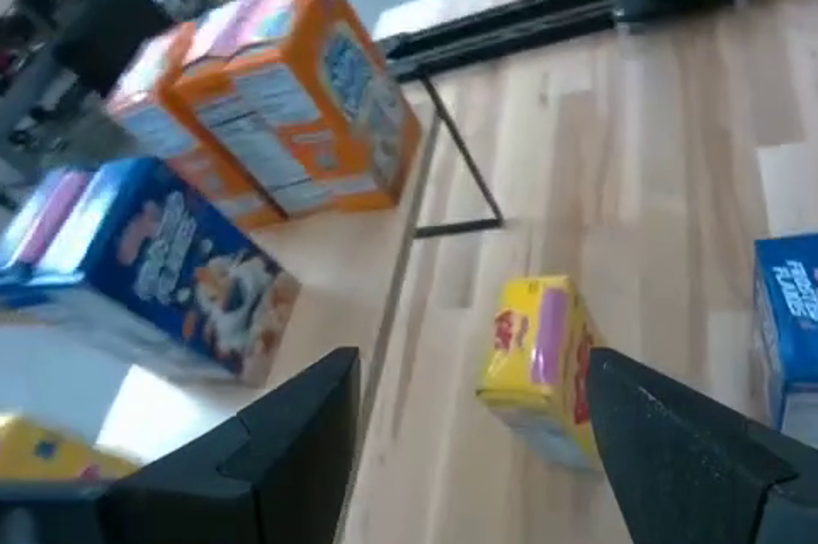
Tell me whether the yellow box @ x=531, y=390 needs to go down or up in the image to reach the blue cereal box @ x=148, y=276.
Up
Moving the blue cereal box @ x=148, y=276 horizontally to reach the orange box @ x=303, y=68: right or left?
Right
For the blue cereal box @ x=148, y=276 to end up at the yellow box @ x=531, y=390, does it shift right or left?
Right
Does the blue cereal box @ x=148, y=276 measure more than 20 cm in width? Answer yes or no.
No
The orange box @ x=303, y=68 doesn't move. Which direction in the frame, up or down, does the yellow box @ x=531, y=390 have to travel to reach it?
Up
